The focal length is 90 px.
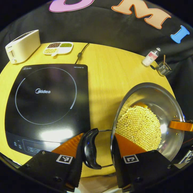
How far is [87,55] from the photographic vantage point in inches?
15.61

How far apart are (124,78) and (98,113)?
22.8 cm

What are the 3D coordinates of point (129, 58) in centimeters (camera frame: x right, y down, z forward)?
(21.1, -28.1, 47.2)

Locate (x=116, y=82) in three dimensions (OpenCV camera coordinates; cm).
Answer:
(8.7, -6.7, 35.1)

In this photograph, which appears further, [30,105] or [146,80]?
[146,80]

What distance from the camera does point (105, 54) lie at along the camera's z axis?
1.397 feet

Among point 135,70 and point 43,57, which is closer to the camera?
point 43,57

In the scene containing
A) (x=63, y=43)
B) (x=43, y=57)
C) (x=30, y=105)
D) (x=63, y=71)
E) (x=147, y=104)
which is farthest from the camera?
(x=63, y=43)

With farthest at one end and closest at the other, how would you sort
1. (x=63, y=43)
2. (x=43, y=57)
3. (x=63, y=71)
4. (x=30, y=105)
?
(x=63, y=43) → (x=43, y=57) → (x=63, y=71) → (x=30, y=105)

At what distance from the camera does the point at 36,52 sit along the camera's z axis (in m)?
0.326

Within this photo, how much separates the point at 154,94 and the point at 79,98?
209 millimetres

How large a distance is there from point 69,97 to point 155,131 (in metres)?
0.281

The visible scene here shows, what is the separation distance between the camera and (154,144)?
16.9 centimetres

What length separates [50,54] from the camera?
32.5cm

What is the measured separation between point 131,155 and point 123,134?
0.403 feet

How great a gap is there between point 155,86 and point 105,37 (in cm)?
45.5

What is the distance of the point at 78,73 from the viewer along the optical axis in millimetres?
275

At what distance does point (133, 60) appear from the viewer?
0.473 m

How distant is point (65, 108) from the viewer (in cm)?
21.4

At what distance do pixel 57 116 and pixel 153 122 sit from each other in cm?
27.8

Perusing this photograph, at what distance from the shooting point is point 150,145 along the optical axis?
0.166m

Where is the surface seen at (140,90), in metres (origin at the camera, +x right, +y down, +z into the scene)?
(0.100, -0.016, 0.175)

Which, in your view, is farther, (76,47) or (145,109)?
(76,47)
